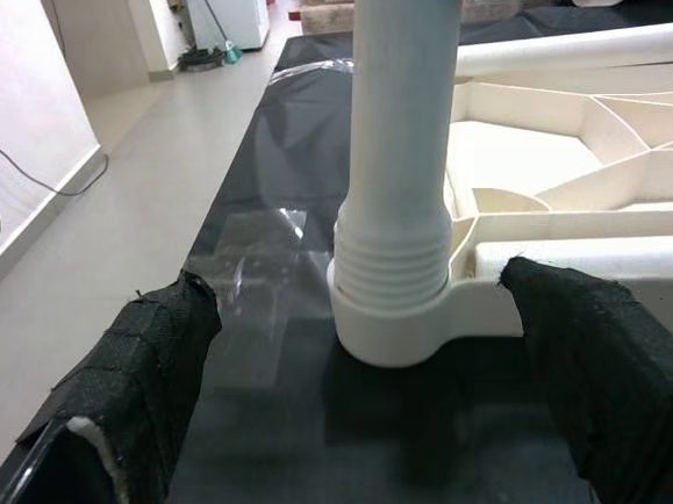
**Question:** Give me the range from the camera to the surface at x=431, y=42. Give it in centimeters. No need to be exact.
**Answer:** 14 cm.

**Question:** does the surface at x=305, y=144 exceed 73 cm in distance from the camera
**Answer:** No.

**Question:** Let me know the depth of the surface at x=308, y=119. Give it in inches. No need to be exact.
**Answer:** 18 in.

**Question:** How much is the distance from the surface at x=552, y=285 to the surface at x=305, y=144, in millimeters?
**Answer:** 346 mm.

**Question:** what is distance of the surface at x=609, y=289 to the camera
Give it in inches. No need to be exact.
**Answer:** 3 in.

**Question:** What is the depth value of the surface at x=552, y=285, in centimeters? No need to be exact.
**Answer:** 9 cm.

